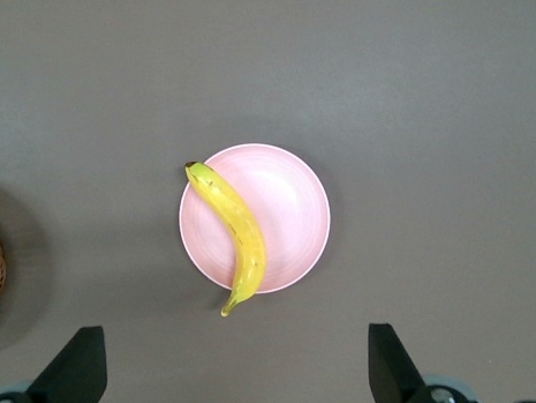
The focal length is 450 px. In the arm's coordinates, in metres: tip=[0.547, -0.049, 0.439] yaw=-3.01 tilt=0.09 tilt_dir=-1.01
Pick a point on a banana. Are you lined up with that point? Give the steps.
Banana: pixel (216, 192)
Going straight down, the gripper lands at: (268, 203)
Gap right in the picture: about -0.063 m
Gap up in the picture: about 0.018 m
Picture right, in the arm's axes = (cos(yaw), sin(yaw)) = (cos(-3.01), sin(-3.01)) = (-0.991, -0.131)
Picture up, in the arm's axes = (-sin(yaw), cos(yaw)) = (0.131, -0.991)
Move = gap right * picture right + gap up * picture up = -0.063 * (-0.991, -0.131) + 0.018 * (0.131, -0.991) = (0.065, -0.010) m
New position = tip + move = (0.547, -0.049) + (0.065, -0.010) = (0.612, -0.059) m
Length of the move = sqrt(0.065^2 + (-0.010)^2) = 0.066 m
Lined up (within 0.02 m)? 0.066 >= 0.02, so no
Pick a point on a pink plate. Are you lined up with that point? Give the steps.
Pink plate: pixel (285, 196)
Going straight down, the gripper lands at: (268, 203)
Gap right in the picture: about 0.023 m
Gap up in the picture: about 0.008 m
Picture right, in the arm's axes = (cos(yaw), sin(yaw)) = (cos(-3.01), sin(-3.01)) = (-0.991, -0.131)
Picture up, in the arm's axes = (-sin(yaw), cos(yaw)) = (0.131, -0.991)
Move = gap right * picture right + gap up * picture up = 0.023 * (-0.991, -0.131) + 0.008 * (0.131, -0.991) = (-0.022, -0.011) m
New position = tip + move = (0.547, -0.049) + (-0.022, -0.011) = (0.525, -0.060) m
Length of the move = sqrt((-0.022)^2 + (-0.011)^2) = 0.025 m
Lined up (within 0.02 m)? 0.025 >= 0.02, so no
